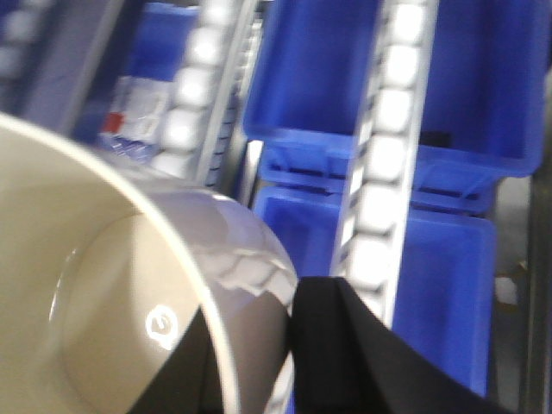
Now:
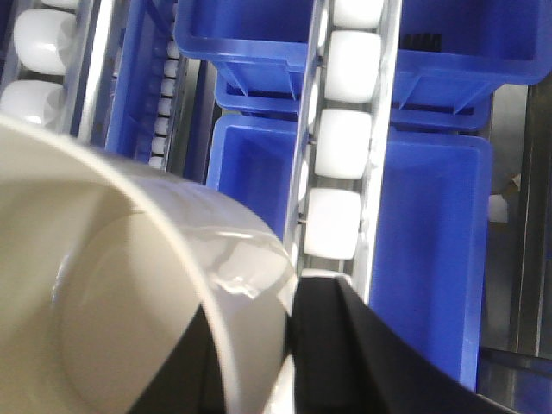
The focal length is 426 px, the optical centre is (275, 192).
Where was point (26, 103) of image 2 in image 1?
[171, 164]
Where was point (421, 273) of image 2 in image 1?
[433, 342]
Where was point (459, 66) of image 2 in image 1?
[464, 160]
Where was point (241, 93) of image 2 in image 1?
[284, 170]
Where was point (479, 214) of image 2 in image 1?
[484, 286]
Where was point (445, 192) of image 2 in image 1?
[456, 268]
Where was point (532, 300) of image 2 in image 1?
[539, 379]
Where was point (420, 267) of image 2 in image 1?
[433, 337]
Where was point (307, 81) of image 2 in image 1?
[353, 162]
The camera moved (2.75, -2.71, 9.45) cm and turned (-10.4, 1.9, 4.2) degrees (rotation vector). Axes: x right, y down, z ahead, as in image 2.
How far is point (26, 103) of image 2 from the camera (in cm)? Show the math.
Same point in image 1: (171, 164)
Lens distortion: small
Without the rotation = (171, 164) rotated by (10.4, -1.9, -4.2) degrees = (148, 93)
Parallax in x = 148 - 26 = 122 px
Pixels from centre = 148 - 275 = -127 px
Depth = (focal length * move right - pixels from centre * move ahead) / parallax = (426 * 2.75 - (-127) * 9.45) / 122 = (1171.5 - (-1200.15)) / 122 = 2371.65 / 122 = 19.4 cm
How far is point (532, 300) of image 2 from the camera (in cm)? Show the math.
Same point in image 1: (539, 379)
Lens distortion: small
Without the rotation = (539, 379) rotated by (10.4, -1.9, -4.2) degrees = (515, 273)
Parallax in y = 273 - 300 = -27 px
Pixels from centre = 273 - 192 = 81 px
Depth = (focal length * move down - pixels from centre * move ahead) / parallax = (426 * (-2.71) - 81 * 9.45) / (-27) = (-1154.46 - 765.45) / (-27) = -1919.91 / (-27) = 71.1 cm
